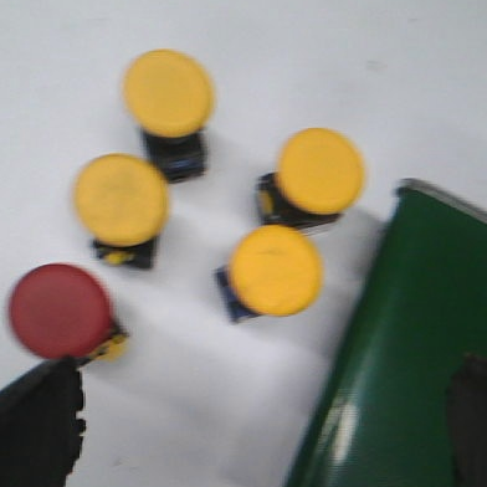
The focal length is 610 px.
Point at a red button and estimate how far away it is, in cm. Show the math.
Position in the image: (60, 306)
Edges: (9, 311), (111, 311)
Size in the image = 111 - 9 = 102 px
True size: about 3.7 cm
Distance = focal length * true size / size in the image = 610 * 3.7 / 102 = 22.1 cm
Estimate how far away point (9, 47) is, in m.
0.328
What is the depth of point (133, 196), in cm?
24.6
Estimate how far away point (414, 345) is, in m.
0.258
